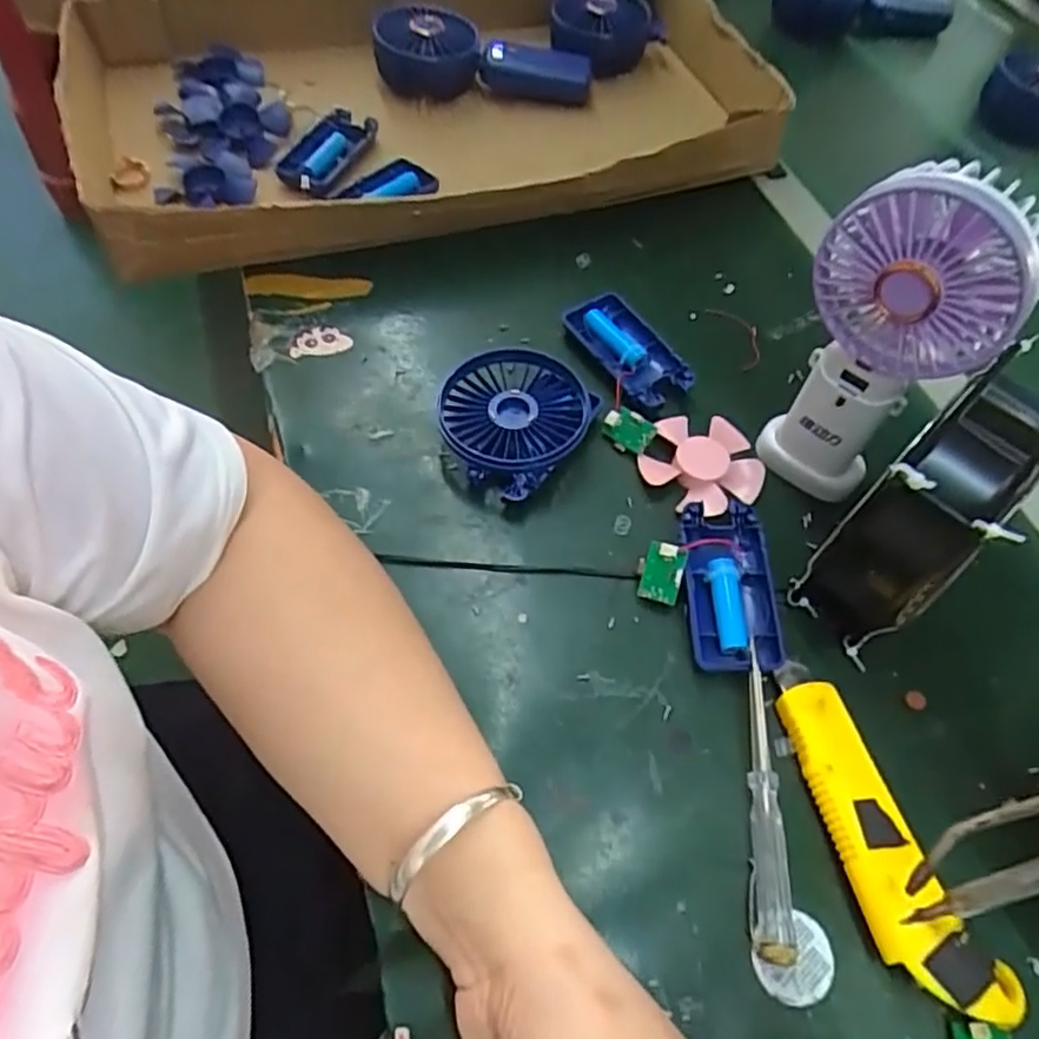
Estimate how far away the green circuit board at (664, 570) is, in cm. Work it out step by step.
Edges: (668, 542), (653, 603)
Real size parallel to the image plane ≈ 3.3 cm
Apparent size = √((668 - 653)² + (603 - 542)²) = 63 px
Focal length ≈ 730 px
Depth = focal length · real size / apparent size = 730 · 3.3 / 63 = 38.2 cm
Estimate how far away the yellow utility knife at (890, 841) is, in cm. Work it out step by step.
Edges: (787, 688), (1003, 1028)
Real size parallel to the image plane ≈ 17.6 cm
Apparent size = √((1003 - 787)² + (1028 - 688)²) = 403 px
Depth = focal length · real size / apparent size = 730 · 17.6 / 403 = 31.9 cm
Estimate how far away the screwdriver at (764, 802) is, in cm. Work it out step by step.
Edges: (750, 642), (785, 966)
Real size parallel to the image plane ≈ 14.8 cm
Apparent size = √((785 - 750)² + (966 - 642)²) = 326 px
Depth = focal length · real size / apparent size = 730 · 14.8 / 326 = 33.1 cm
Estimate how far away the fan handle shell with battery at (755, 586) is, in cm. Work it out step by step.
Edges: (699, 505), (722, 673)
Real size parallel to the image plane ≈ 8.9 cm
Apparent size = √((722 - 699)² + (673 - 505)²) = 170 px
Depth = focal length · real size / apparent size = 730 · 8.9 / 170 = 38.2 cm
